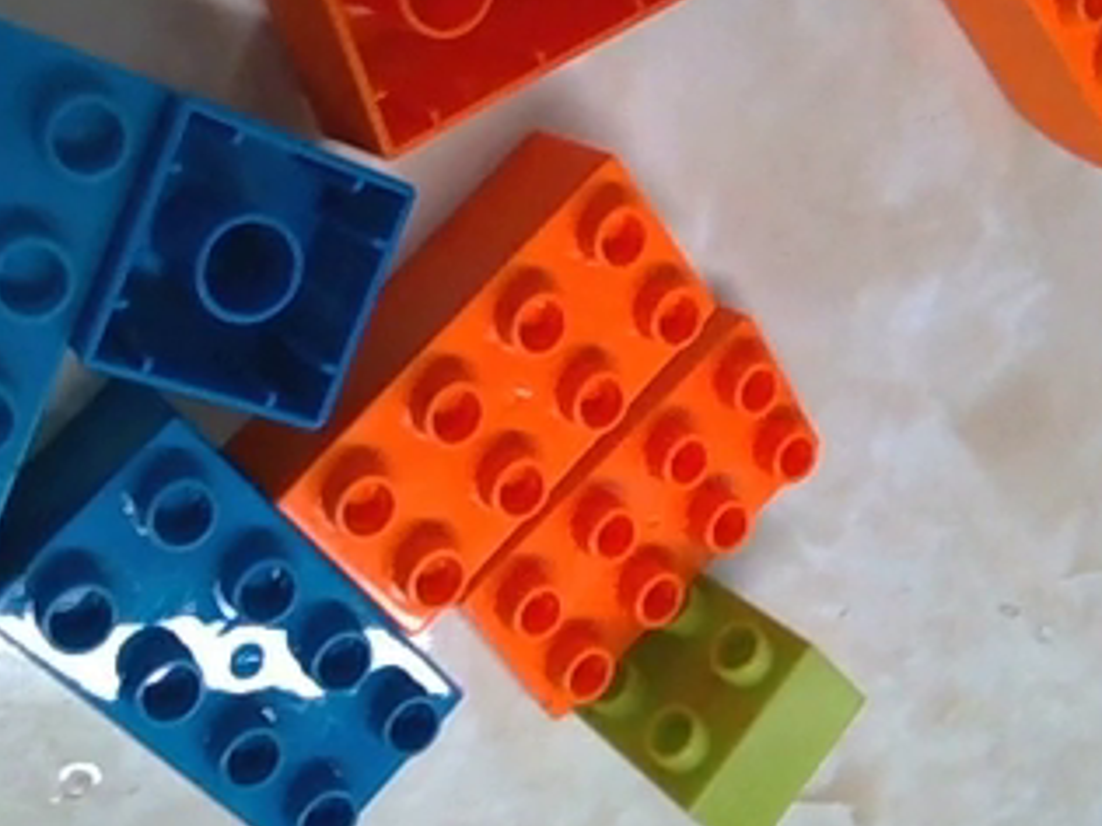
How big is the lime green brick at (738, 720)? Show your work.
Real size ≈ 3.2 cm
Edges: (641, 643), (811, 779)
Size in pixels = √((811 − 641)² + (779 − 643)²) = 218 px
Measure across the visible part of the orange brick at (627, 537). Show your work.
Real size ≈ 6.1 cm
Edges: (512, 662), (781, 372)
Size in pixels = √((781 − 512)² + (662 − 372)²) = 396 px
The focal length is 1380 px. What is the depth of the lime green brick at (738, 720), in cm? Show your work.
Distance from the camera = focal length × real size / size in pixels = 1380 × 3.2 / 218 = 20.3 cm
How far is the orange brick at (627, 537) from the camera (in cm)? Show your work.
Distance from the camera = focal length × real size / size in pixels = 1380 × 6.1 / 396 = 21.3 cm
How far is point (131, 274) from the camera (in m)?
0.155
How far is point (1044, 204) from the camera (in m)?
0.261
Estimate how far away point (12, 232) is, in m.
0.143
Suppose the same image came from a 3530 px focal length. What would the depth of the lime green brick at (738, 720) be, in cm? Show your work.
Distance from the camera = focal length × real size / size in pixels = 3530 × 3.2 / 218 = 51.8 cm
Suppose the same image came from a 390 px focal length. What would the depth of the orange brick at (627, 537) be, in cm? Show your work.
Distance from the camera = focal length × real size / size in pixels = 390 × 6.1 / 396 = 6.0 cm
